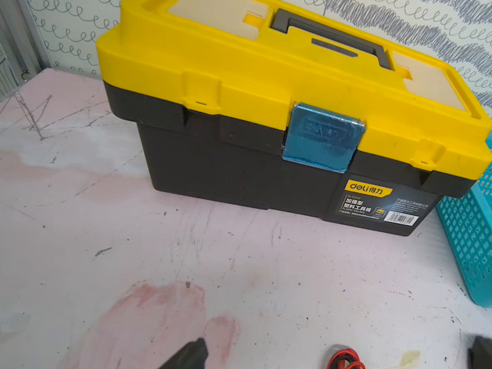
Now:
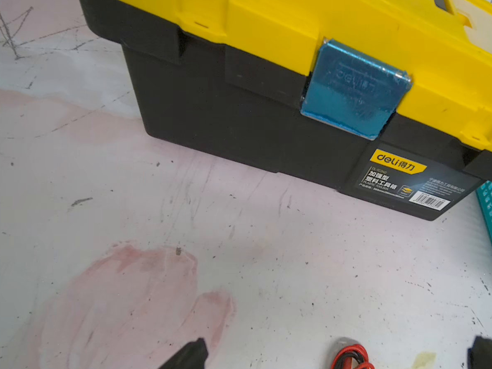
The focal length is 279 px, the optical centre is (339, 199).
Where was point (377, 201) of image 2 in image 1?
[357, 224]
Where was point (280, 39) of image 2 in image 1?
[261, 107]
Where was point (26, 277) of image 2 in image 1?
[62, 318]
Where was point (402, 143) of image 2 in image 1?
[368, 173]
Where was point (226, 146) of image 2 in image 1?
[223, 192]
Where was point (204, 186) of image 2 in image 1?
[205, 227]
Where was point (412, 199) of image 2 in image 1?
[386, 218]
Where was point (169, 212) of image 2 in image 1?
[177, 252]
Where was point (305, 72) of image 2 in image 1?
[283, 128]
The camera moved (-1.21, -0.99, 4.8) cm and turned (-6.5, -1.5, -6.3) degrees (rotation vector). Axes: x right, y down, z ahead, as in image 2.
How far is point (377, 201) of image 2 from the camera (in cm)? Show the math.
In image 1: (357, 224)
Lens distortion: small
Corrected for the turn = (357, 224) rotated by (6.5, 1.5, 6.3) degrees = (363, 195)
Shift in x = 363 - 377 = -14 px
Pixels from centre = 363 - 339 = 24 px
Depth = (focal length × move right - pixels from centre × move ahead) / shift = (279 × (-1.21) - 24 × 4.8) / (-14) = (-337.59 - 115.2) / (-14) = -452.79 / (-14) = 32.3 cm
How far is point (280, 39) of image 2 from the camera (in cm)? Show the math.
In image 1: (261, 107)
Lens distortion: small, but non-square pixels can throw off triangulation
Depth by eye ≈ 17.3 cm
